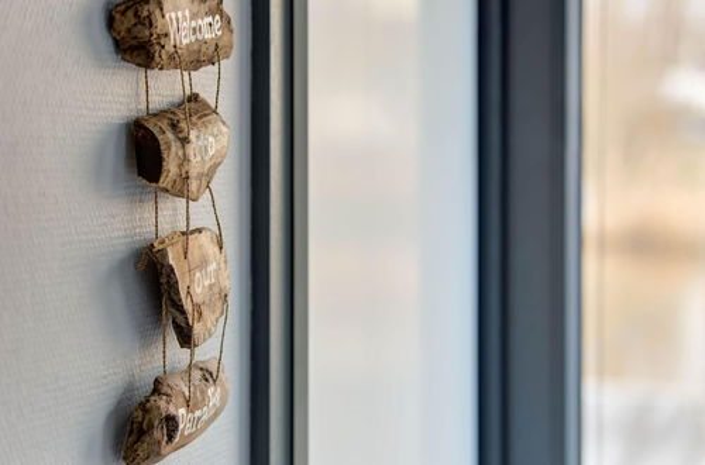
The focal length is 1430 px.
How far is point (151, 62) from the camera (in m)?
1.152
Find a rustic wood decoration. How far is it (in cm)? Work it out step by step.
Position in the image: (179, 174)
Edges: (179, 0), (184, 444)
Apparent size = sqrt((184 - 179)**2 + (444 - 0)**2) = 444 px
True size ~ 36.8 cm
Distance from the camera = focal length * true size / apparent size = 1430 * 36.8 / 444 = 118.5 cm
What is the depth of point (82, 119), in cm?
110.9
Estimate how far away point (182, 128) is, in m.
1.182
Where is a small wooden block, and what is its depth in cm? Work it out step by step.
Position in the image: (196, 278)
Edges: (184, 233), (199, 344)
Apparent size = sqrt((199 - 184)**2 + (344 - 233)**2) = 112 px
True size ~ 9.5 cm
Distance from the camera = focal length * true size / apparent size = 1430 * 9.5 / 112 = 121.3 cm
